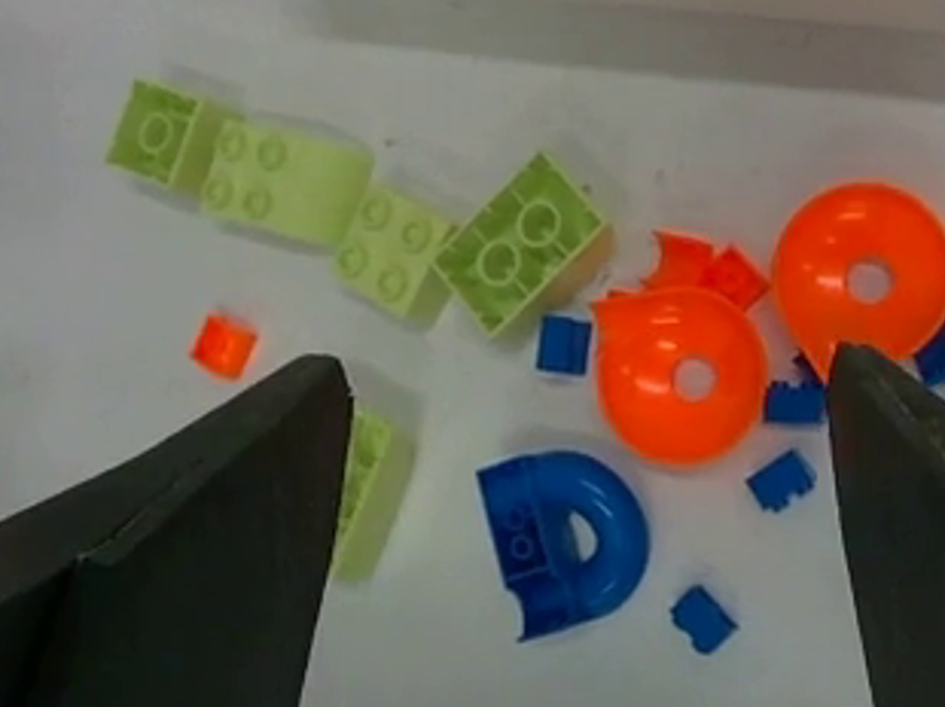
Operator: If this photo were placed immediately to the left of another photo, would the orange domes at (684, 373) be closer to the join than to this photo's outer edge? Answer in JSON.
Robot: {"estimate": "yes"}
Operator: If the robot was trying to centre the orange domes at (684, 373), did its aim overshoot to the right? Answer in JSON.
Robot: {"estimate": "no"}
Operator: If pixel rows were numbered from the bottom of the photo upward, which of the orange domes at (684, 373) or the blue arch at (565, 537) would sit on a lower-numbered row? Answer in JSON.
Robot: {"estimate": "the blue arch"}
